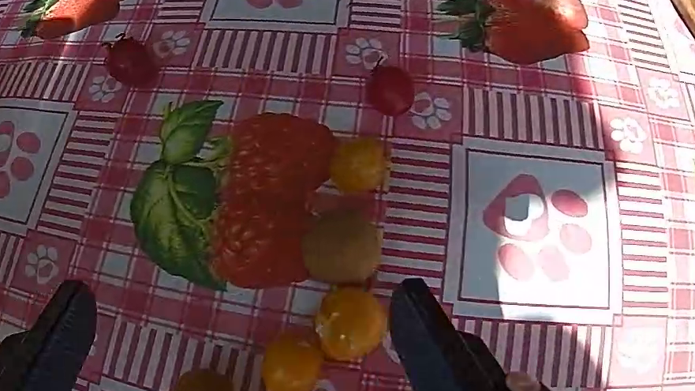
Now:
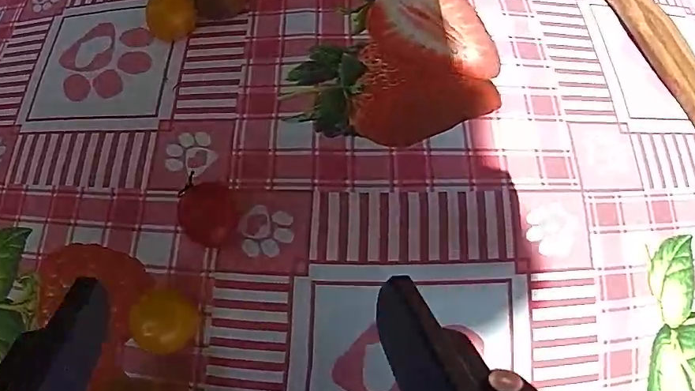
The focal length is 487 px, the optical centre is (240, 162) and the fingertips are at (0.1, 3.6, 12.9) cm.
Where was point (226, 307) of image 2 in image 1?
[401, 163]
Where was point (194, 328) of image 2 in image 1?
[381, 175]
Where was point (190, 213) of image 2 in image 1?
[378, 89]
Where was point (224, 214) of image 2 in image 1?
[406, 89]
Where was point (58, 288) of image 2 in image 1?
[252, 147]
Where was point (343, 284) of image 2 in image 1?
[488, 153]
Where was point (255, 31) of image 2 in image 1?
out of view
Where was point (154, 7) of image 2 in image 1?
out of view
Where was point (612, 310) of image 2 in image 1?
[672, 198]
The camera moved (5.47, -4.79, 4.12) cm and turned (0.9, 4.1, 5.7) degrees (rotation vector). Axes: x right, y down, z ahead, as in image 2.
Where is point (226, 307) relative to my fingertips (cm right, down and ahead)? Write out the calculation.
Match in image 1: (401, 163)
Lens distortion: small
Without the rotation = (401, 163) rotated by (-0.9, -4.1, -5.7) degrees = (363, 157)
Shift in y = 157 - 307 = -150 px
Pixels from centre = 157 - 162 = -5 px
Depth = (focal length · move down - pixels from centre · move ahead) / shift = (487 · (-4.79) - (-5) · 4.12) / (-150) = (-2332.73 - (-20.6)) / (-150) = -2312.13 / (-150) = 15.4 cm
Right of the camera = (x - centre x) · depth / focal length = (226 - 240) · 15.4 / 487 = -0.4 cm
Down from the camera = (y - centre y) · depth / focal length = (307 - 162) · 15.4 / 487 = 4.6 cm
Offset = (right, down, depth) - fingertips = (-0.4, 4.6, 15.4) - (0.1, 3.6, 12.9) = (-0.5, 1.0, 2.5) cm
Between the fingers? no
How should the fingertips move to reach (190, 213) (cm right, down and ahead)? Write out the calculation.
Match in image 1: (378, 89)
Lens distortion: small
Without the rotation = (378, 89) rotated by (-0.9, -4.1, -5.7) degrees = (333, 87)
Shift in x = 333 - 190 = 143 px
Pixels from centre = 333 - 240 = 93 px
Depth = (focal length · move right - pixels from centre · move ahead) / shift = (487 · 5.47 - 93 · 4.12) / 143 = (2663.89 - 383.16) / 143 = 2280.73 / 143 = 15.9 cm
Right of the camera = (x - centre x) · depth / focal length = (190 - 240) · 15.9 / 487 = -1.6 cm
Down from the camera = (y - centre y) · depth / focal length = (213 - 162) · 15.9 / 487 = 1.7 cm
Offset = (right, down, depth) - fingertips = (-1.6, 1.7, 15.9) - (0.1, 3.6, 12.9) = (-1.7, -1.9, 3.0) cm
Between the fingers? no
